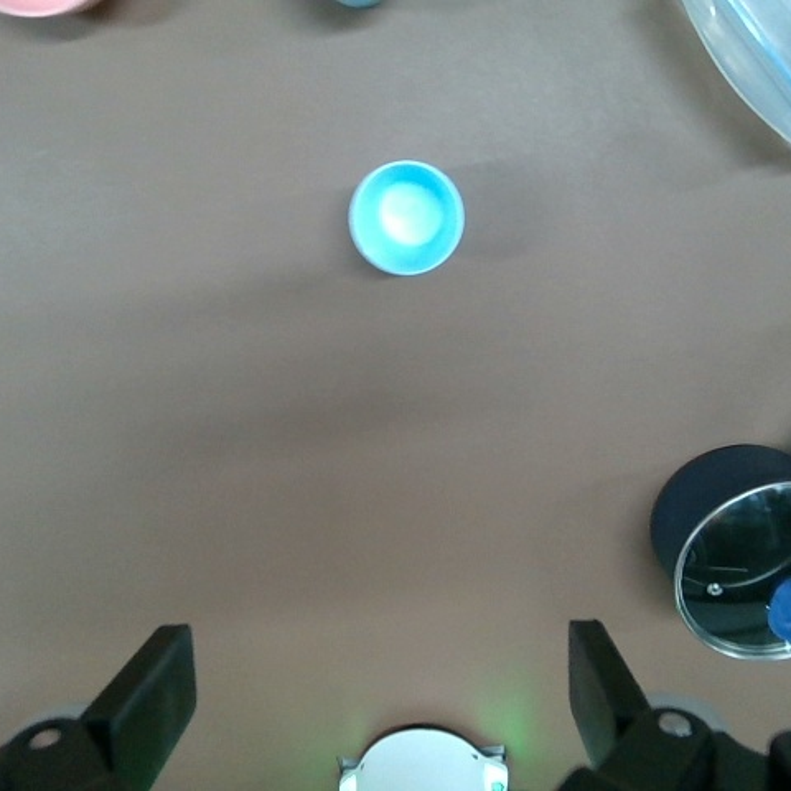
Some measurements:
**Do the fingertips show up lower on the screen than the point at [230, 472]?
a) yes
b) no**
a

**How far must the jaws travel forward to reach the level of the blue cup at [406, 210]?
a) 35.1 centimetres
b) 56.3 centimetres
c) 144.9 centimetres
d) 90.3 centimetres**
a

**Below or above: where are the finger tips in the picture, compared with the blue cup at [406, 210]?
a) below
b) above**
a

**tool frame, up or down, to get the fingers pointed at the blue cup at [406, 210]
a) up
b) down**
a

